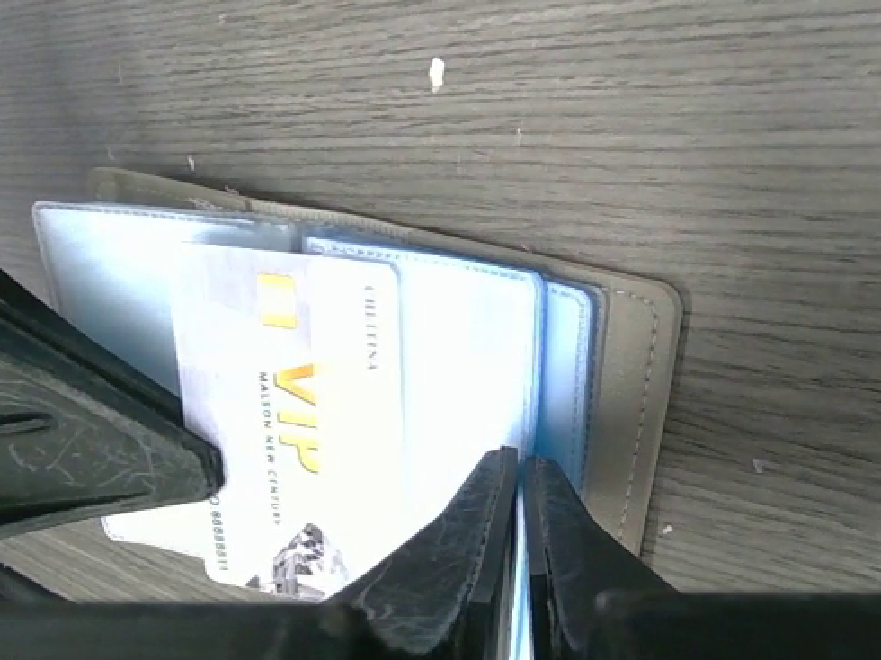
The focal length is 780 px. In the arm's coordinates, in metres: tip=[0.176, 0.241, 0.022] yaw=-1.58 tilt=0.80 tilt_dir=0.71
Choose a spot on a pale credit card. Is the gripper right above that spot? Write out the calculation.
Pale credit card: at (286, 317)
Going straight down, the gripper lands at: (547, 456)
Error right in the image ≈ -0.052 m
Error up in the image ≈ 0.026 m
Image right, in the arm's axes = (cos(yaw), sin(yaw)) = (cos(-1.58), sin(-1.58)) = (-0.009, -1.000)
Image up, in the arm's axes = (-sin(yaw), cos(yaw)) = (1.000, -0.009)
Move = error right * image right + error up * image up = -0.052 * (-0.009, -1.000) + 0.026 * (1.000, -0.009) = (0.026, 0.052) m
New position = tip + move = (0.176, 0.241) + (0.026, 0.052) = (0.202, 0.293) m
Length of the move = sqrt(0.026^2 + 0.052^2) = 0.058 m
Lined up (within 0.02 m)? 0.058 >= 0.02, so no
